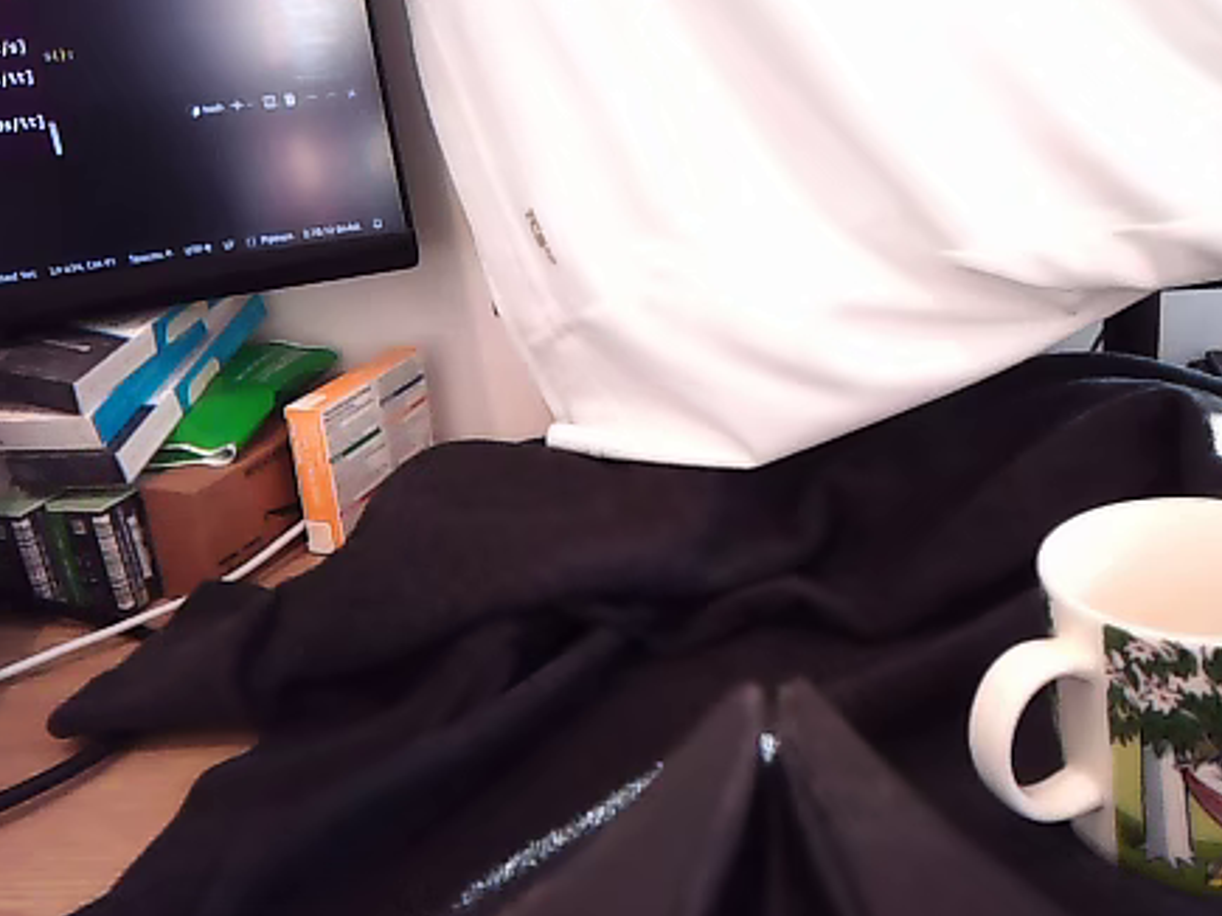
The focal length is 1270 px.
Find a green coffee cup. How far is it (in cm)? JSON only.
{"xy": [1206, 687], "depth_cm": 30.4}
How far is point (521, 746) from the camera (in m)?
0.41
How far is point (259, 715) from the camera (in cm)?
44.2
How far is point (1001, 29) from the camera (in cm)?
42.8
